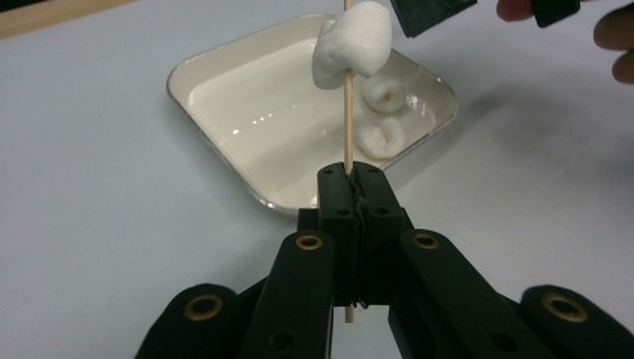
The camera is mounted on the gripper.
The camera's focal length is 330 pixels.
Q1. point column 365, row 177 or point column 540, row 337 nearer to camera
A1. Point column 540, row 337.

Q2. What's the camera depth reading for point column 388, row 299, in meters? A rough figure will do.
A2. ~0.08 meters.

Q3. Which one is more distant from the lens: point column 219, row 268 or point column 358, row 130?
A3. Point column 358, row 130.

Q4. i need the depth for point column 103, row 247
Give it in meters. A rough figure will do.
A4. ~0.16 meters.

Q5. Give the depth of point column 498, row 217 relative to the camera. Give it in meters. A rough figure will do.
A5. ~0.18 meters.

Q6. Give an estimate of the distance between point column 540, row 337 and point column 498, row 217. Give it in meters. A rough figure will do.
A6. ~0.14 meters.

